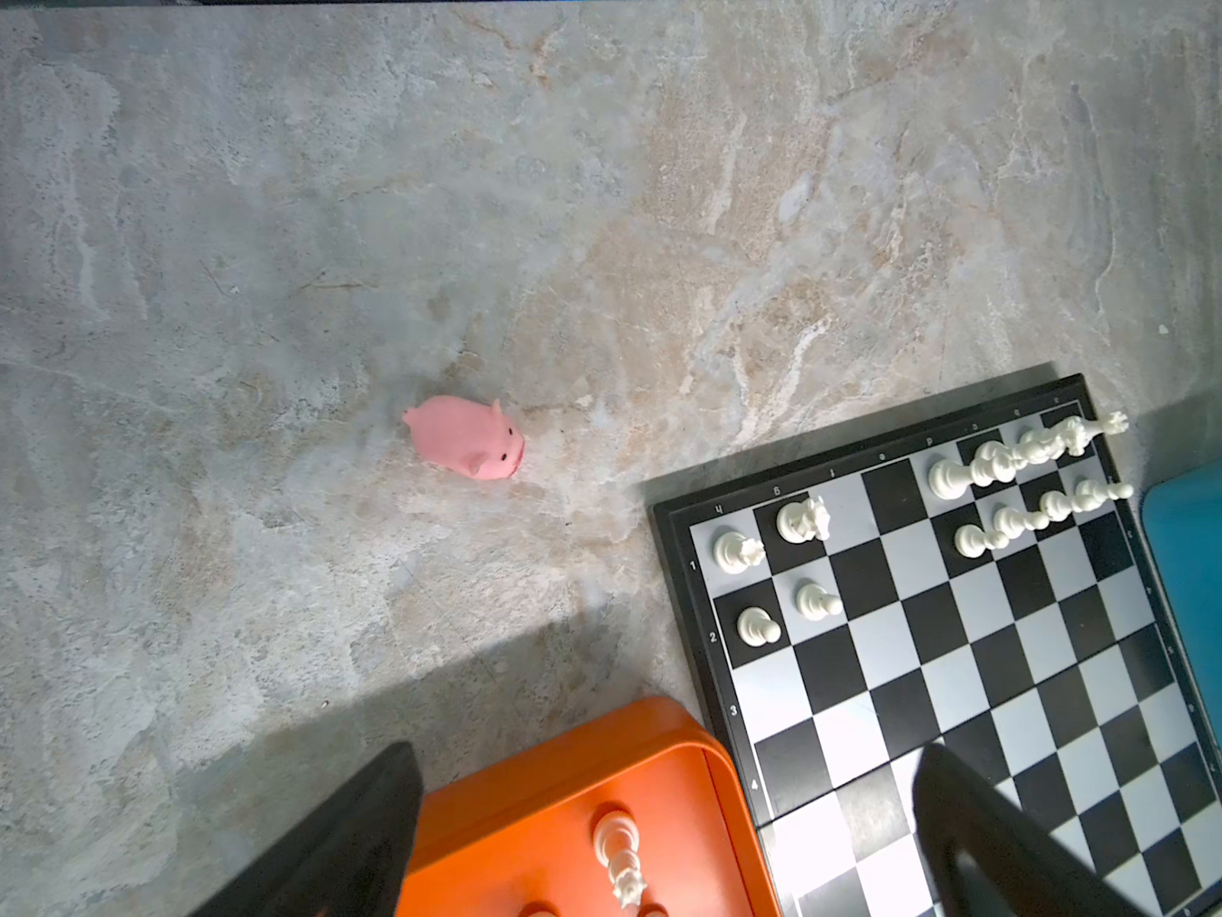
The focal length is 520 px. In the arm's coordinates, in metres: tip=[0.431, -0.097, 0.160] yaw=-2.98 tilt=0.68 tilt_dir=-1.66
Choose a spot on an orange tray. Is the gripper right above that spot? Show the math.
Orange tray: pixel (464, 880)
Where the gripper would land: (596, 653)
Error right in the image ≈ -0.053 m
Error up in the image ≈ -0.082 m
Image right, in the arm's axes = (cos(yaw), sin(yaw)) = (cos(-2.98), sin(-2.98)) = (-0.987, -0.161)
Image up, in the arm's axes = (-sin(yaw), cos(yaw)) = (0.161, -0.987)
Move = error right × image right + error up × image up = -0.053 × (-0.987, -0.161) + (-0.082) × (0.161, -0.987) = (0.039, 0.089) m
Target = tip + move = (0.431, -0.097) + (0.039, 0.089) = (0.470, -0.008) m
Length of the move = √(0.039² + 0.089²) = 0.097 m
Lined up (within 0.02 m)? 0.097 ≥ 0.02, so no
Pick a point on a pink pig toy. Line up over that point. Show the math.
Pink pig toy: pixel (464, 434)
Where the gripper would land: (596, 653)
Error right in the image ≈ -0.059 m
Error up in the image ≈ 0.088 m
Image right, in the arm's axes = (cos(yaw), sin(yaw)) = (cos(-2.98), sin(-2.98)) = (-0.987, -0.161)
Image up, in the arm's axes = (-sin(yaw), cos(yaw)) = (0.161, -0.987)
Move = error right × image right + error up × image up = -0.059 × (-0.987, -0.161) + 0.088 × (0.161, -0.987) = (0.072, -0.077) m
Target = tip + move = (0.431, -0.097) + (0.072, -0.077) = (0.503, -0.174) m
Length of the move = √(0.072² + (-0.077)²) = 0.105 m
Lined up to begin with (within 0.02 m)? 0.105 ≥ 0.02, so no
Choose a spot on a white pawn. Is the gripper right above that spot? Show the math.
White pawn: pixel (760, 632)
Where the gripper would land: (596, 653)
Error right in the image ≈ 0.071 m
Error up in the image ≈ 0.010 m
Image right, in the arm's axes = (cos(yaw), sin(yaw)) = (cos(-2.98), sin(-2.98)) = (-0.987, -0.161)
Image up, in the arm's axes = (-sin(yaw), cos(yaw)) = (0.161, -0.987)
Move = error right × image right + error up × image up = 0.071 × (-0.987, -0.161) + 0.010 × (0.161, -0.987) = (-0.068, -0.021) m
Target = tip + move = (0.431, -0.097) + (-0.068, -0.021) = (0.363, -0.118) m
Length of the move = √((-0.068)² + (-0.021)²) = 0.071 m
Lined up (within 0.02 m)? 0.071 ≥ 0.02, so no
